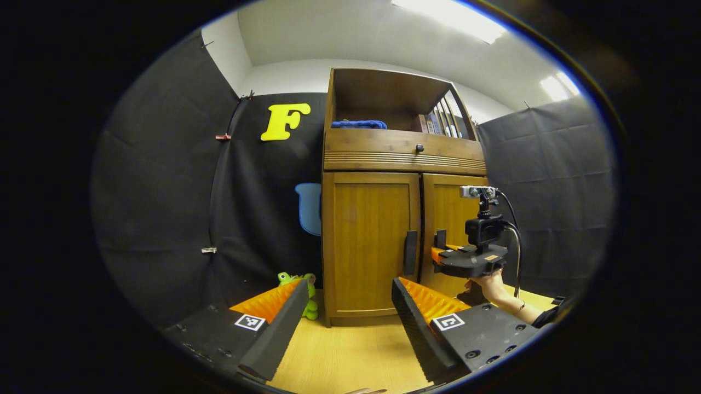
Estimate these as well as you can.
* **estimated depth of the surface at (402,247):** 18.6 in
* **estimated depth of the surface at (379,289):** 18.5 in
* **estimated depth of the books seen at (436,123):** 30.9 in
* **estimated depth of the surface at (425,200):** 18.9 in
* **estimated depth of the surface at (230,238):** 32.4 in
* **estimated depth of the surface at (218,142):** 31.7 in
